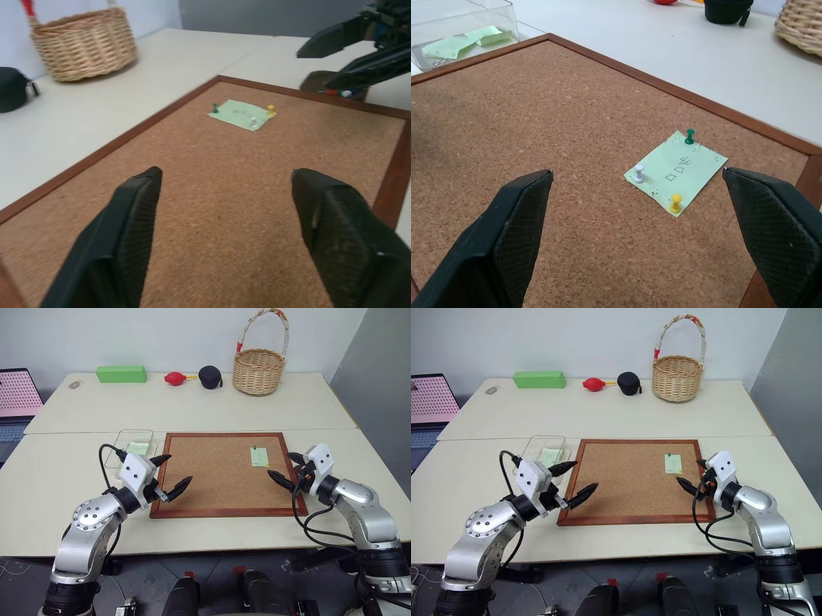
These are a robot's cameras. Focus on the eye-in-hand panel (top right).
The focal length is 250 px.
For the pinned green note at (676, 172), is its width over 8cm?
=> no
